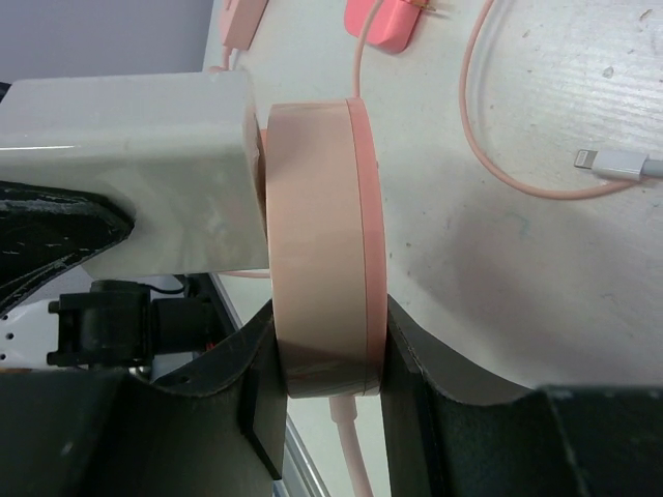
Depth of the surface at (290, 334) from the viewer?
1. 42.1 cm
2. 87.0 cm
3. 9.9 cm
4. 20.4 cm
3
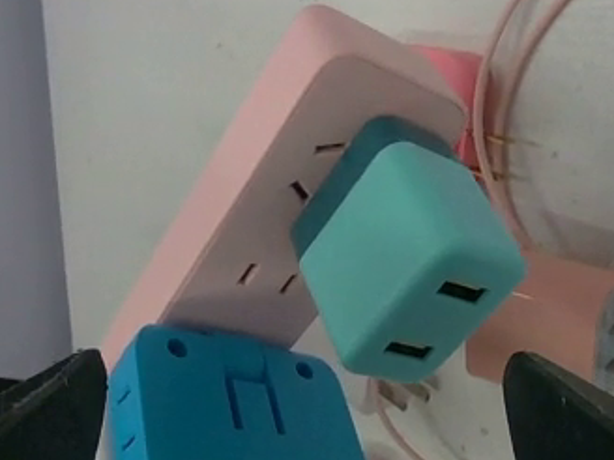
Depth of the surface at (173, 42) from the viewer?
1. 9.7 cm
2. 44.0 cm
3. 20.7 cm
2
